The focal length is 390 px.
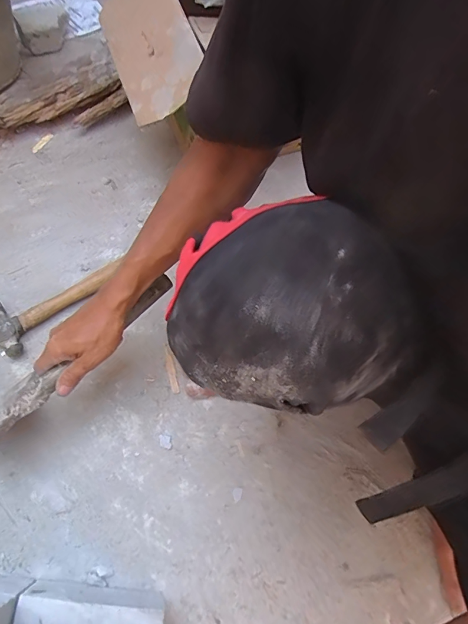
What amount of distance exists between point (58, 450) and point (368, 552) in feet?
1.43

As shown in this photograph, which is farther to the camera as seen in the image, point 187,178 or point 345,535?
point 345,535

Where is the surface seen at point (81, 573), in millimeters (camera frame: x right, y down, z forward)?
(-190, 321, 471)

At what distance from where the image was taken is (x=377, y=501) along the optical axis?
0.42 metres

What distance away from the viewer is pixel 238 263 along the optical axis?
20.5 cm

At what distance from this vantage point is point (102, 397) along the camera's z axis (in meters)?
0.56

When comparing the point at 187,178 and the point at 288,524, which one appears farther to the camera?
the point at 288,524

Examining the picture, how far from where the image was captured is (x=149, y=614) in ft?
1.34

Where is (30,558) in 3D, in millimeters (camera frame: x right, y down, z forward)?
(-255, 307, 466)

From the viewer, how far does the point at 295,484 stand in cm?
55.8

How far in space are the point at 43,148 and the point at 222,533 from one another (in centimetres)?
74.1

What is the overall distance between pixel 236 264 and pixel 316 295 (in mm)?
44

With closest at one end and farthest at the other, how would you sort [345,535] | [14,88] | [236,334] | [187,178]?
[236,334] → [187,178] → [345,535] → [14,88]

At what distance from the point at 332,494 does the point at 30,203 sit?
69.0cm

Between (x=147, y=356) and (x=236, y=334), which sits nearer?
(x=236, y=334)

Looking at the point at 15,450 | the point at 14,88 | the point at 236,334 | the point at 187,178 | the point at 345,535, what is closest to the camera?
the point at 236,334

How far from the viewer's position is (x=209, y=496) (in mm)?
537

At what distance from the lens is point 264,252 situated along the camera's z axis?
0.20m

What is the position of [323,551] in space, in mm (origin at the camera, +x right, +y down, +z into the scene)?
(113, 314, 546)

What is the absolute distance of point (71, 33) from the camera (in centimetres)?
84.1

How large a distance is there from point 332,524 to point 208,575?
0.18 m

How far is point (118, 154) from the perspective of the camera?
0.74 metres

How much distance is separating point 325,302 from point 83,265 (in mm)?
546
